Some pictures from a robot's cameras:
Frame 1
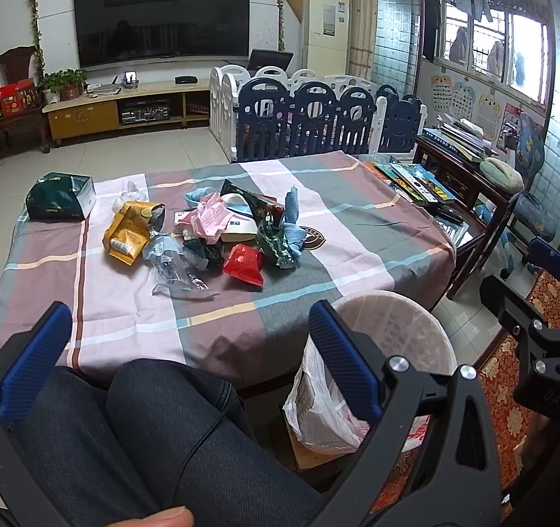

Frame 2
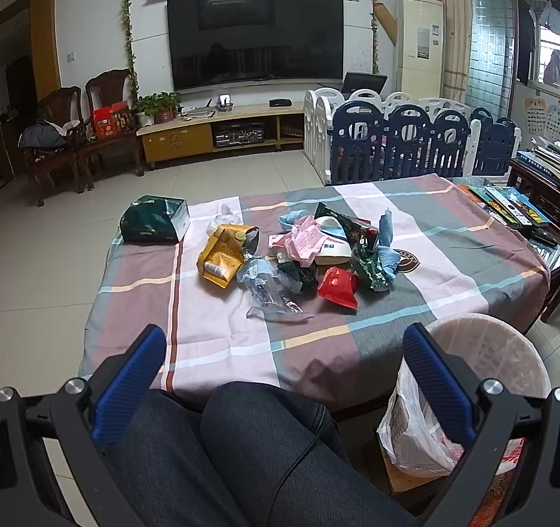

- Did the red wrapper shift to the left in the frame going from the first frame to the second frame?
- No.
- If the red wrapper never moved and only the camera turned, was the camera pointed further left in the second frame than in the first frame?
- Yes.
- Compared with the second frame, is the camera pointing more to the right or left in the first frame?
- Right.
